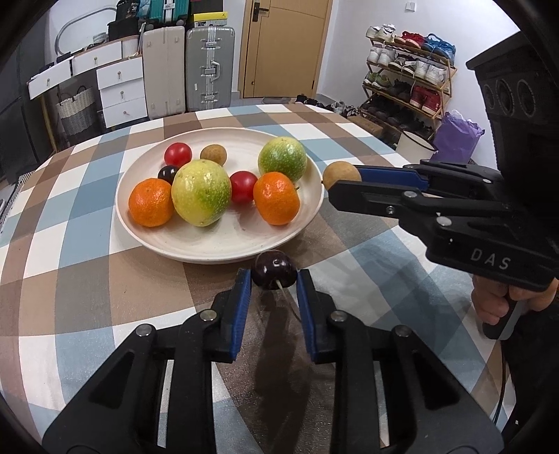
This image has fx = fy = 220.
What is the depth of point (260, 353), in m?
0.133
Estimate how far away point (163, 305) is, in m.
0.148
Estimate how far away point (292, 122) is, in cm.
44.3
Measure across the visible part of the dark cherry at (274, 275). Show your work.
Physical size ~ 2.6 cm
Opposite edges: (274, 250), (274, 290)
Size in pixels = 290 - 250 = 40 px
